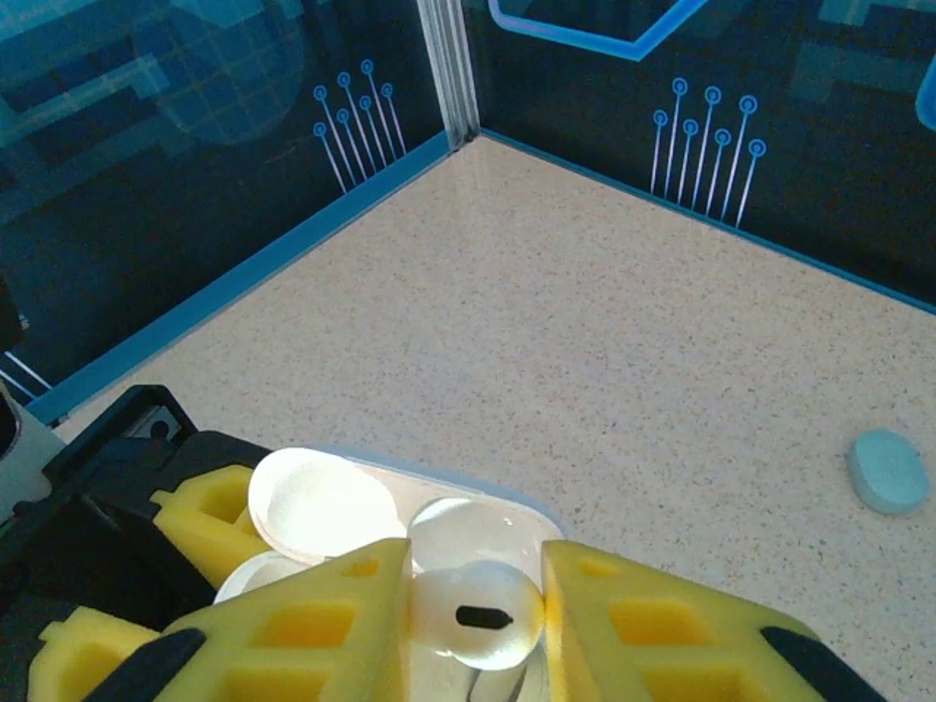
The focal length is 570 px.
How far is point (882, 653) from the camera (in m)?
0.35
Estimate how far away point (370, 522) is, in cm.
10.3
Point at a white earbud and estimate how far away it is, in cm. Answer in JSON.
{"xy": [476, 616], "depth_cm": 8.7}
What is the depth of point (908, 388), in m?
0.46
